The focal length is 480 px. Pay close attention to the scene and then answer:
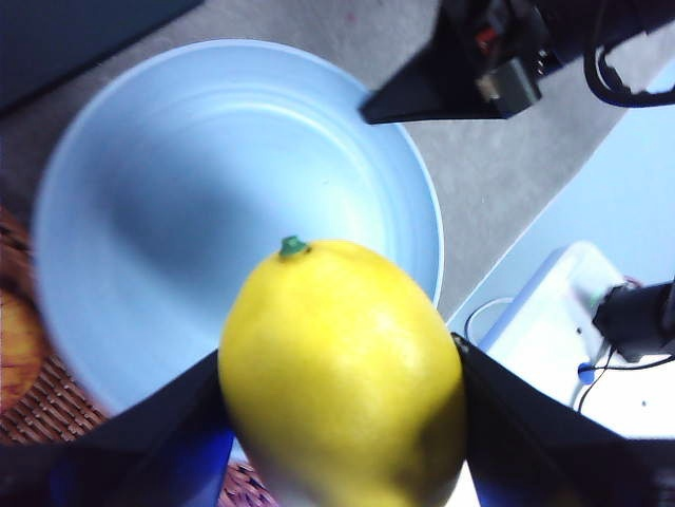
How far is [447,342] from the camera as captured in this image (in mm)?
114

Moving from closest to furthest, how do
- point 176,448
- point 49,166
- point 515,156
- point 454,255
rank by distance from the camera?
1. point 176,448
2. point 49,166
3. point 454,255
4. point 515,156

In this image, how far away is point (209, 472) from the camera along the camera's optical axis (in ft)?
0.353

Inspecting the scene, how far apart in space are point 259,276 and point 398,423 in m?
0.046

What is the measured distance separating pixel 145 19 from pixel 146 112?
0.465ft

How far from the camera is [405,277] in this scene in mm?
119

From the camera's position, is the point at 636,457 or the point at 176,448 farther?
the point at 176,448

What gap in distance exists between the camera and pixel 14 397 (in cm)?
23.3

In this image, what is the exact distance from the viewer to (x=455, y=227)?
0.419m

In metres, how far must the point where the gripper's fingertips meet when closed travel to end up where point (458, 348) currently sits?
0.031

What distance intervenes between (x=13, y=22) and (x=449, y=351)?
37.5 centimetres

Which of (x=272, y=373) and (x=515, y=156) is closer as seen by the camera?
(x=272, y=373)

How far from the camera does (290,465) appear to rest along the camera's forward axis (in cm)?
10.0

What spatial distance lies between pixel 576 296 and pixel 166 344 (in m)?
0.361

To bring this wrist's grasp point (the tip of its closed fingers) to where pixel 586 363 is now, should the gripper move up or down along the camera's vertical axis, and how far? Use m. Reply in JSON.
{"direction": "down", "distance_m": 0.071}

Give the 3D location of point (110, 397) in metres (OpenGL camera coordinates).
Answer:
(-0.116, -0.071, -0.237)

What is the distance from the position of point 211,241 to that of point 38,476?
218mm

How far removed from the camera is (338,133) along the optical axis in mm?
291

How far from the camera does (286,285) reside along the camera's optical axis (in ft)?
0.351

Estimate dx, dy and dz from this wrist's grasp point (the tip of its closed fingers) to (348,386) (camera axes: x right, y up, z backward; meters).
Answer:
(0.001, 0.000, 0.036)

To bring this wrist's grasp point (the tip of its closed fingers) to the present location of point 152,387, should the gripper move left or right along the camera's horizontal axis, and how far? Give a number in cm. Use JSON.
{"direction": "left", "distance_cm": 3.9}

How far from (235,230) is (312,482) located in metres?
0.199

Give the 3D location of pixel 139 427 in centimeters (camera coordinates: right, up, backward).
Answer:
(-3.8, -3.2, -8.8)

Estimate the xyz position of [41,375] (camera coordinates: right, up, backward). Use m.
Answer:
(-0.175, -0.070, -0.277)

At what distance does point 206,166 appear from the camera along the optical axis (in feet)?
0.940

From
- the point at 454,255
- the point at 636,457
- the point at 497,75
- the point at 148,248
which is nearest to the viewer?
the point at 636,457

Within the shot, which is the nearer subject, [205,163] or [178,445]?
[178,445]
